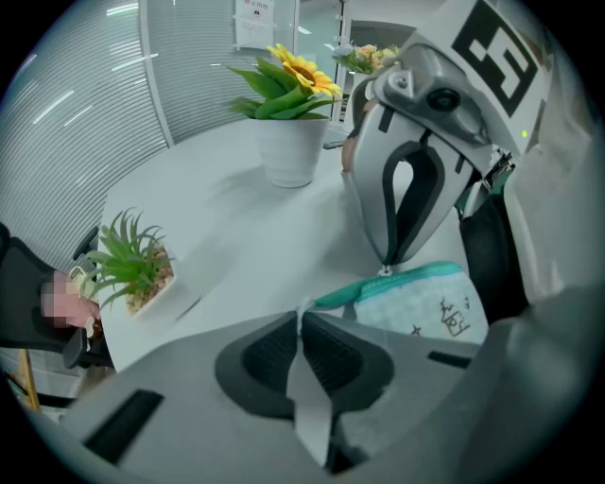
Measured from the camera, the spot at column 257, row 139 is fifteen centimetres away.
The spot at column 225, row 203 appears at a camera distance of eighteen centimetres.
The photo places the spot at column 415, row 221 at a depth of nine centimetres.
The spot at column 417, row 304 has a depth from the camera of eight centimetres.
